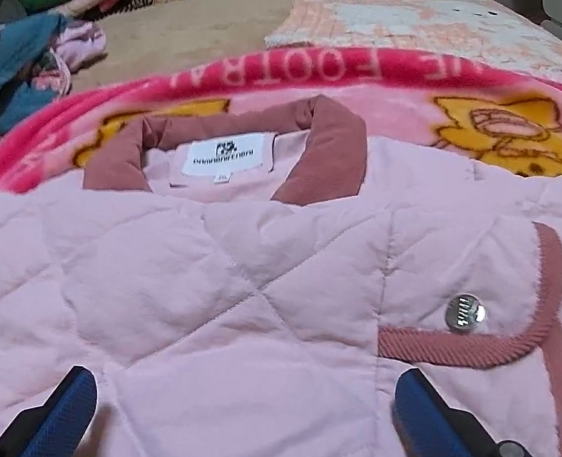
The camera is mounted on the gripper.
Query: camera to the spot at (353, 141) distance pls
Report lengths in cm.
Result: 26.9
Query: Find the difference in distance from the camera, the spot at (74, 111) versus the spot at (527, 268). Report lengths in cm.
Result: 33.2
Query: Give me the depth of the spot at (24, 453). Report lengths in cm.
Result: 5.6
